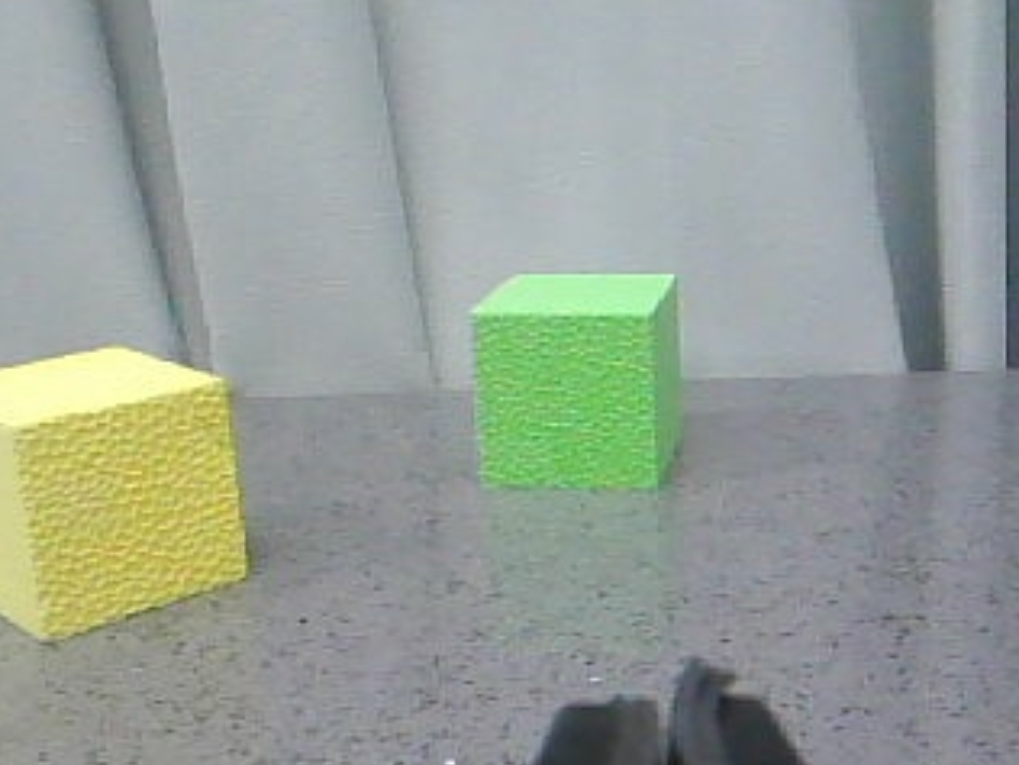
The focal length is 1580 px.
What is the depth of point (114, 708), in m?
0.382
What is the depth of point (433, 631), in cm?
41.8
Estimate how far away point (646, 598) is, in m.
0.435
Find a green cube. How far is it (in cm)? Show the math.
Location: (575, 353)
Edges: (575, 275), (575, 485)
Apparent span = 485 - 275 = 210 px
True span ≈ 7.3 cm
Distance = focal length · true span / apparent span = 1580 · 7.3 / 210 = 54.9 cm
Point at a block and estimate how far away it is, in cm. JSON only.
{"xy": [88, 489], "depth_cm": 42.0}
